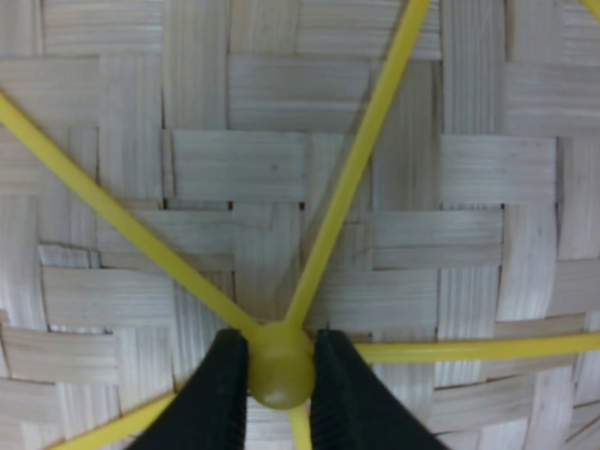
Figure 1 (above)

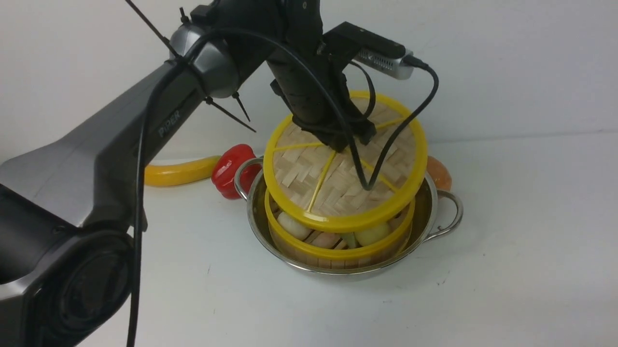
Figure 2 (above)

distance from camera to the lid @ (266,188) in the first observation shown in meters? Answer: 0.123 m
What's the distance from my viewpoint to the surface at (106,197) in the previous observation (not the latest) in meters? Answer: 0.123 m
